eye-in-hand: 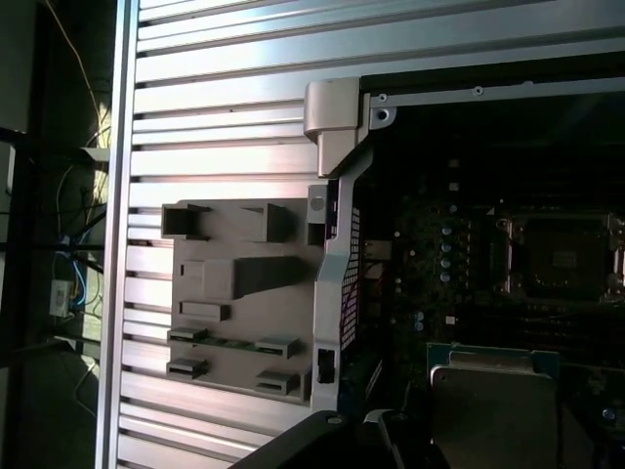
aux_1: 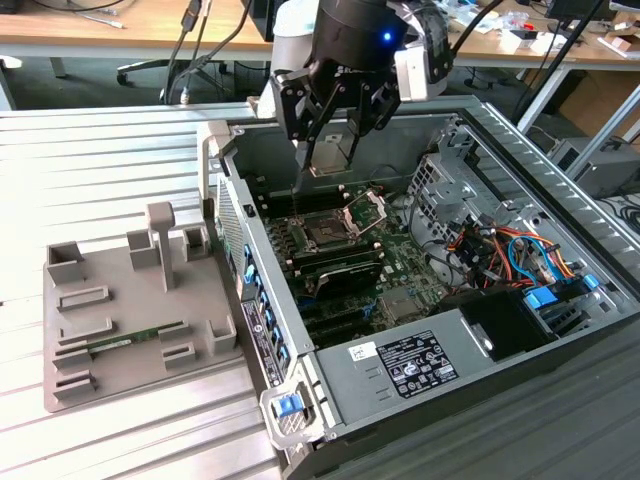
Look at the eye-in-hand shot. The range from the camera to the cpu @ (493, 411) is 144 millimetres.
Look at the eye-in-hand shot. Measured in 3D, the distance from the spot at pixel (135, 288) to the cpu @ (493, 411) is 337 millimetres.
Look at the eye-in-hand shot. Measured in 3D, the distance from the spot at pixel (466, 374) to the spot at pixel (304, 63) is 298 millimetres.
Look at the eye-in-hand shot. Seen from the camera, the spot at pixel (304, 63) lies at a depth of 348 millimetres.
